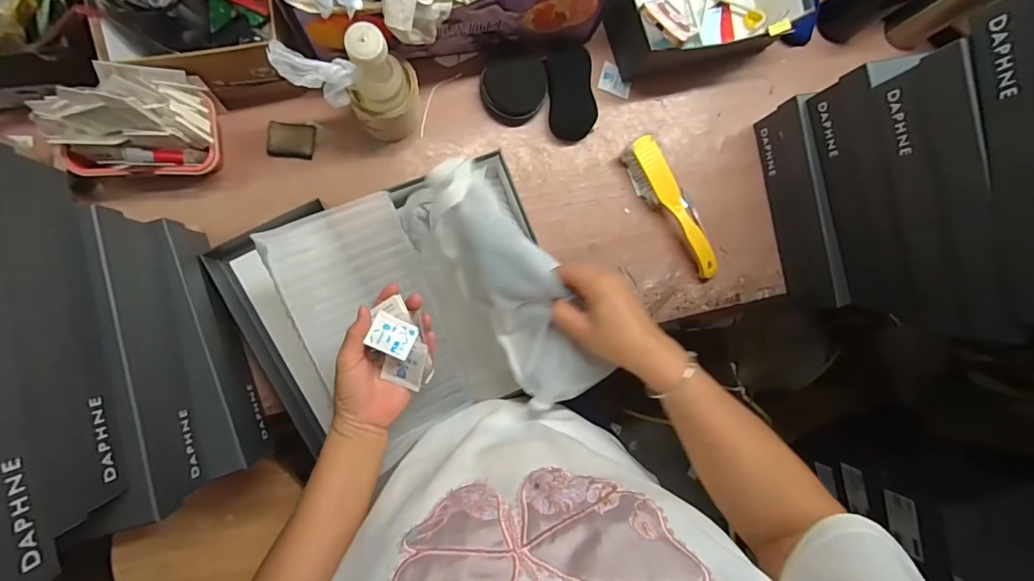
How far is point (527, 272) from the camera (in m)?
0.44
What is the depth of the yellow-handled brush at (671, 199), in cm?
67.6
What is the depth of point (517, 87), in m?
0.63
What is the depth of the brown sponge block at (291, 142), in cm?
62.0
